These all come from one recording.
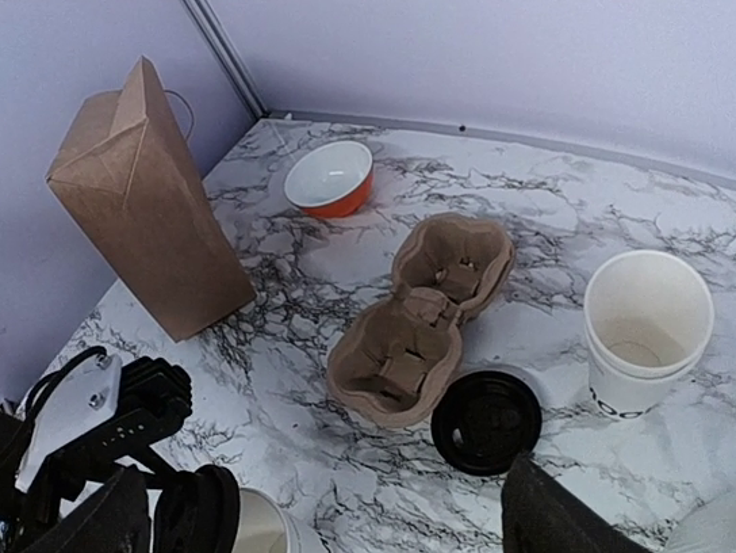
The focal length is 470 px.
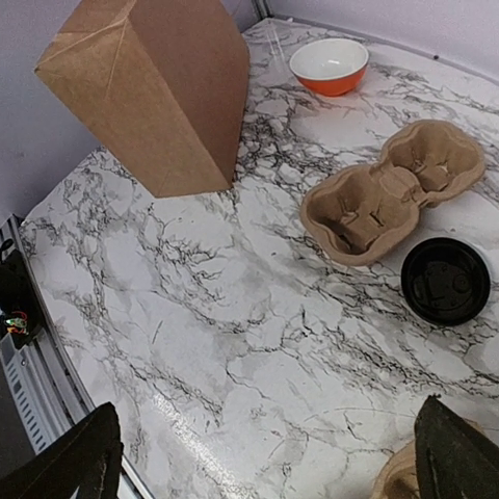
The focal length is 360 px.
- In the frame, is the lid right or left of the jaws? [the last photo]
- right
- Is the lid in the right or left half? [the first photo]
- left
